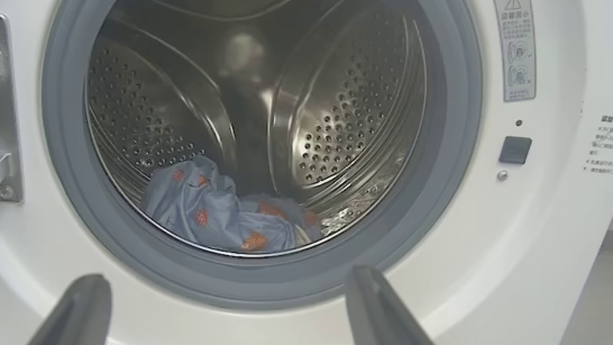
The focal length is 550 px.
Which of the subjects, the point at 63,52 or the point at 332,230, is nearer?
the point at 63,52

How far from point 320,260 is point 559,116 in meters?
0.217

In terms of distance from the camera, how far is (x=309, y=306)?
1.577ft

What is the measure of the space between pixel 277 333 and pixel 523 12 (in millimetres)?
321

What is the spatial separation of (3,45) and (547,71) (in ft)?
1.261

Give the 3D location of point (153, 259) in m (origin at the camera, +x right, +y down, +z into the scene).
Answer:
(-0.125, 0.071, 0.434)

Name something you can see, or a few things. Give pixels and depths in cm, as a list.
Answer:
- white washing machine (582,19): 40.2 cm

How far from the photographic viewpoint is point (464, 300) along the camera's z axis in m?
0.481

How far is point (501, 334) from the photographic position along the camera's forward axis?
498 mm

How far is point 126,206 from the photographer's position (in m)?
0.425

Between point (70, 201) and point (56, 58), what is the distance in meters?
0.113

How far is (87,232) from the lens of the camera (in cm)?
41.6

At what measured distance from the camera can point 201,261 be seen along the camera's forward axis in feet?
1.496

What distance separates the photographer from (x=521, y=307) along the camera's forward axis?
48.8 cm

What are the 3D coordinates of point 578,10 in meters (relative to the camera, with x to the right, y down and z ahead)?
(0.188, -0.112, 0.399)

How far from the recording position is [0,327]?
0.414m
